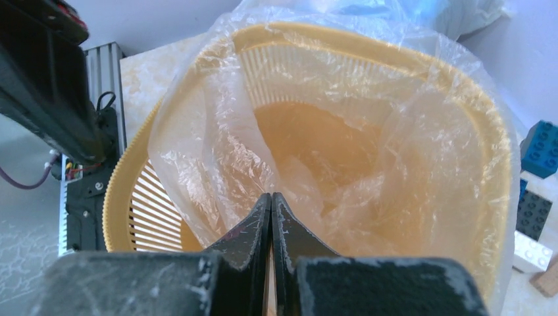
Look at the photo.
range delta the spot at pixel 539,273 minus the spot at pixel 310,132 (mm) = 76
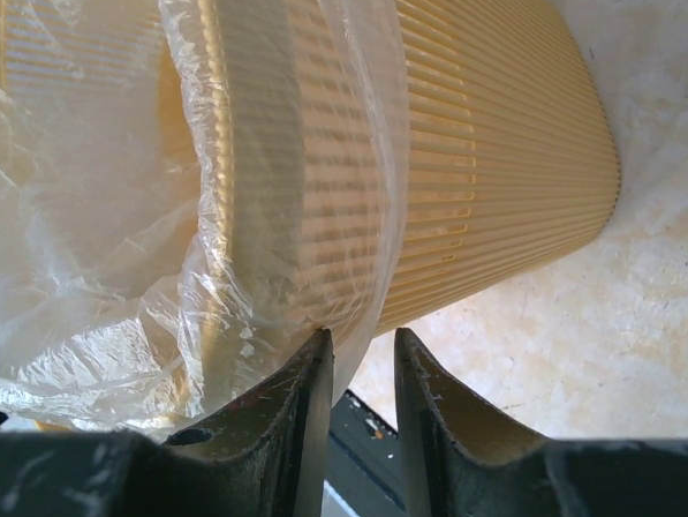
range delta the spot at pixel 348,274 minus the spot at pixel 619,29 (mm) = -183
